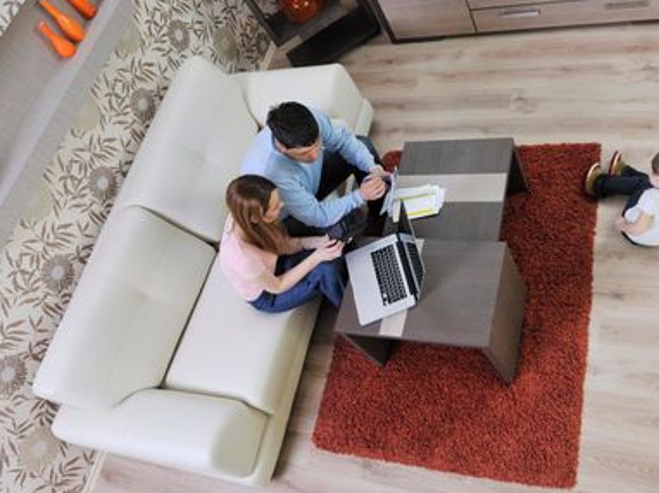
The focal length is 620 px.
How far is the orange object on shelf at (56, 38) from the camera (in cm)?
249.0
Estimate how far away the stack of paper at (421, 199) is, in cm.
258.0
